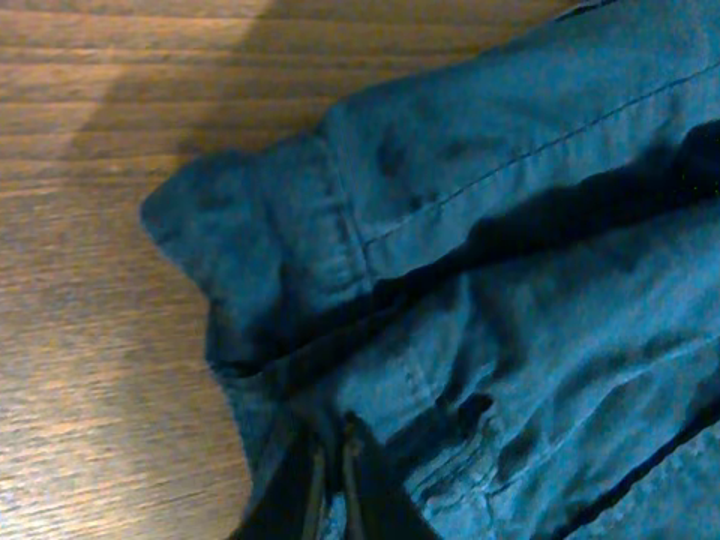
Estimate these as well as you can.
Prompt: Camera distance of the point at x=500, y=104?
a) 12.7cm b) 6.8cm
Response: a

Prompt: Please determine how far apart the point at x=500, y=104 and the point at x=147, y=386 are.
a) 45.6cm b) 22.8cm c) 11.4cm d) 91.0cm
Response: c

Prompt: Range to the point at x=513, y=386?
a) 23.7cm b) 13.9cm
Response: b

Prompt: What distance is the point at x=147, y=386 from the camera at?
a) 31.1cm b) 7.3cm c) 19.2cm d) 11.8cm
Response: d

